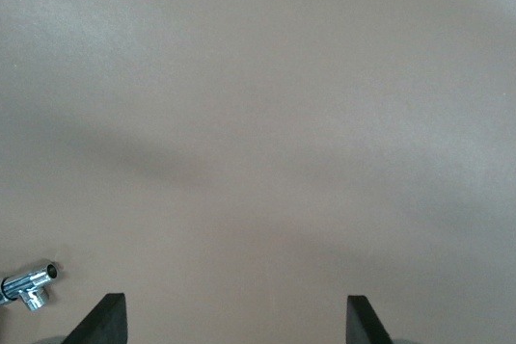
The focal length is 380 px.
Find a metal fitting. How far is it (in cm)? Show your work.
Position in the image: (26, 285)
Endpoints: (20, 273), (33, 309)
Span in pixels = sqrt((33 - 20)^2 + (309 - 273)^2) = 38 px
Real span: about 3.7 cm
Depth = focal length * real span / span in pixels = 380 * 3.7 / 38 = 37.0 cm
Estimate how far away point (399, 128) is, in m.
0.349
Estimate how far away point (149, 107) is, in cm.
33.9
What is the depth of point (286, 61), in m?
0.334
